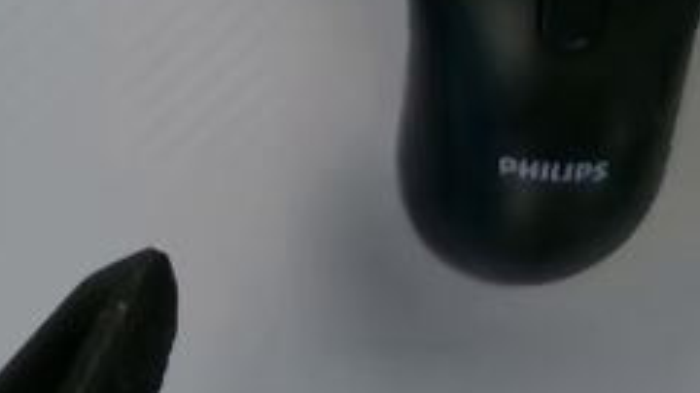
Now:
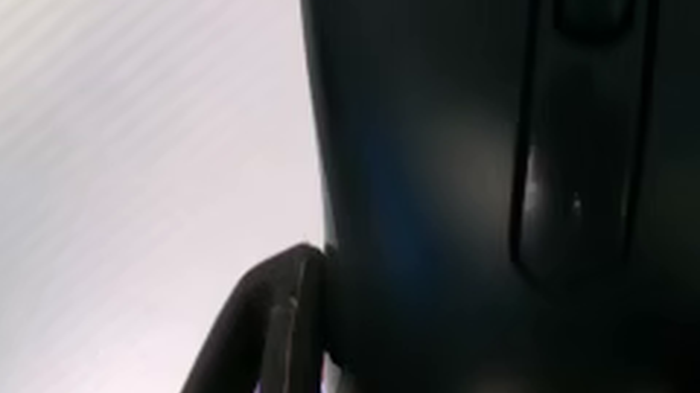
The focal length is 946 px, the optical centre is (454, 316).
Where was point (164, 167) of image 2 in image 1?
out of view
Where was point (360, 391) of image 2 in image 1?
on the gripper
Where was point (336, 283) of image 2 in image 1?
on the gripper
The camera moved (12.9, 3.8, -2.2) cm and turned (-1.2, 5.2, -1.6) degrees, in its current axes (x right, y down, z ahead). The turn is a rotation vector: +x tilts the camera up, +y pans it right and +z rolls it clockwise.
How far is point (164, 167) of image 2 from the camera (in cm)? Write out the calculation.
Same point in image 1: out of view, so can't triangulate
Depth by eye ~ 25.6 cm
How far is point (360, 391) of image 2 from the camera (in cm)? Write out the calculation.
Same point in image 1: it moves with the camera, so can't triangulate
Depth by eye ~ 11.5 cm
